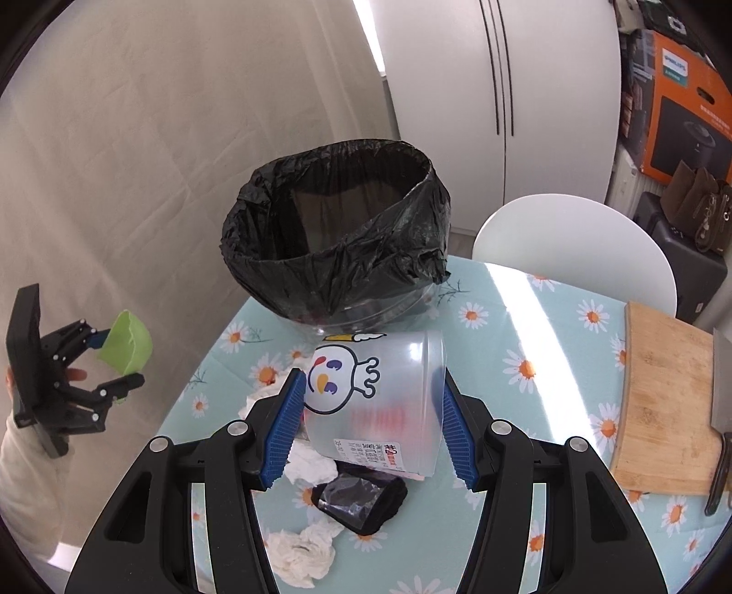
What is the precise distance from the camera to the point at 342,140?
0.862 meters

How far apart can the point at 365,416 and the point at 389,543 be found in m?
0.225

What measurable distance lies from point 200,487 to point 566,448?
419 millimetres

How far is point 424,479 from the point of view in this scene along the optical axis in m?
0.243

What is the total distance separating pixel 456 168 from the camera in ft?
3.873

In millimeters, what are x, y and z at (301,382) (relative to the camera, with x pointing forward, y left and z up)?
(110, 26, -32)

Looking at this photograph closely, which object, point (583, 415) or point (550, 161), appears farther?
point (550, 161)

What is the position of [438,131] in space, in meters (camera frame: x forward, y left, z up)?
(1.065, -0.333, 0.777)

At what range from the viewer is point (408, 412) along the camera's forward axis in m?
0.099

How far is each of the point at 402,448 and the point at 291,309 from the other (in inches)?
7.44

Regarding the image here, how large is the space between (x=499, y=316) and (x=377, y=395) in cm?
28.8

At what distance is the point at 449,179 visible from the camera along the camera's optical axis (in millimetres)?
1254

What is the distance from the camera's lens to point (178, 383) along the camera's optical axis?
1.891 feet

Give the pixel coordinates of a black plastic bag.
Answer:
[339,247]

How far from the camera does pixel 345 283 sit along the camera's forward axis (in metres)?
0.215

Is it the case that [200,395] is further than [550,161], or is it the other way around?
[550,161]

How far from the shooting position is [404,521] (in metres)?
0.220

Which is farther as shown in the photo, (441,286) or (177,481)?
(441,286)
